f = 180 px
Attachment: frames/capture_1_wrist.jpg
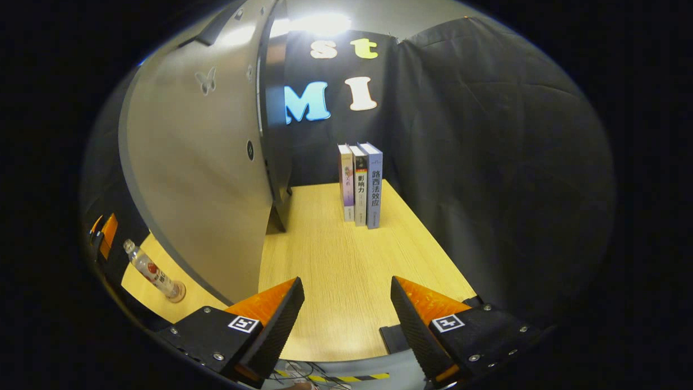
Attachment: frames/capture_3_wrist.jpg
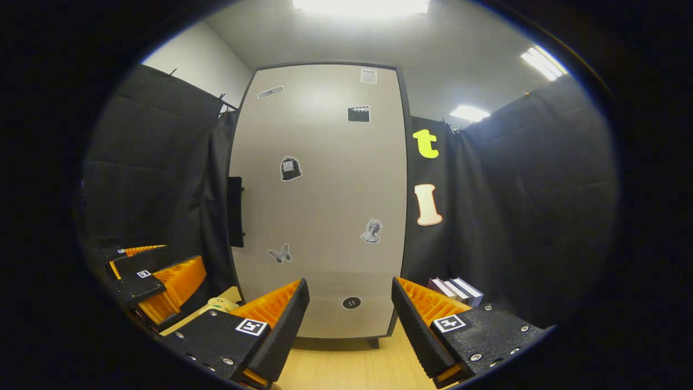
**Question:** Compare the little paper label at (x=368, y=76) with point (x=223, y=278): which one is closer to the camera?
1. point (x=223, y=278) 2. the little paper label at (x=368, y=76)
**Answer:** 2.

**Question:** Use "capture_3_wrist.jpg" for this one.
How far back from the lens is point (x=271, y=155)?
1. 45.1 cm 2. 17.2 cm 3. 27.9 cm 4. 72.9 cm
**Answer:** 3.

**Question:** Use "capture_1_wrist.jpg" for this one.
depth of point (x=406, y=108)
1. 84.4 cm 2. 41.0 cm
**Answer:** 1.

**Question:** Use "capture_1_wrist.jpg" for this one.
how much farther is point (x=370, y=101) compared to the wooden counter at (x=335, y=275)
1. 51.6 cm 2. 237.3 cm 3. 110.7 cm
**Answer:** 1.

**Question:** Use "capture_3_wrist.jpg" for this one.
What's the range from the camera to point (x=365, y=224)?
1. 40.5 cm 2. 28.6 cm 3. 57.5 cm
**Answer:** 2.

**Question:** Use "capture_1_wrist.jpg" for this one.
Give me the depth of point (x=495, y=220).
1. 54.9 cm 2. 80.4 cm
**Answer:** 1.

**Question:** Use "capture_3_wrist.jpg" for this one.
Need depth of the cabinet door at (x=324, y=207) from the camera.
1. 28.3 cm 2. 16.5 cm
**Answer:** 1.

